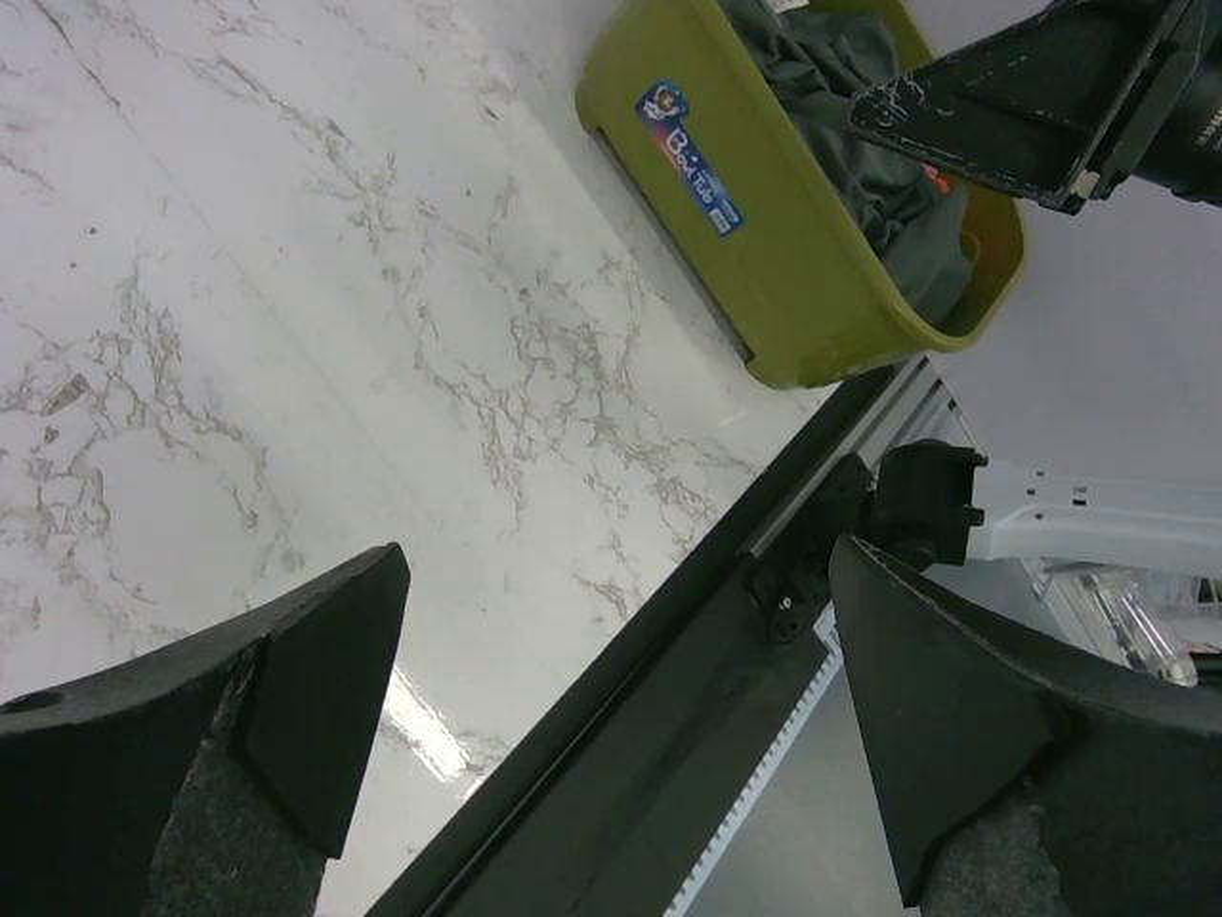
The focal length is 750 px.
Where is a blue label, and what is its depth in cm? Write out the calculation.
Pixel: (663, 106)
Edge pixels: (652, 91), (739, 226)
Span in the image = √((739 - 652)² + (226 - 91)²) = 161 px
True span ≈ 11.7 cm
Depth = focal length × true span / span in the image = 750 × 11.7 / 161 = 54.5 cm
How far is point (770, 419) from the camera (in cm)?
66.2
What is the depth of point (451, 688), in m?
0.44
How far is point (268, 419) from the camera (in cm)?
41.8
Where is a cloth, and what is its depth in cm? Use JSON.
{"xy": [812, 56], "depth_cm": 59.1}
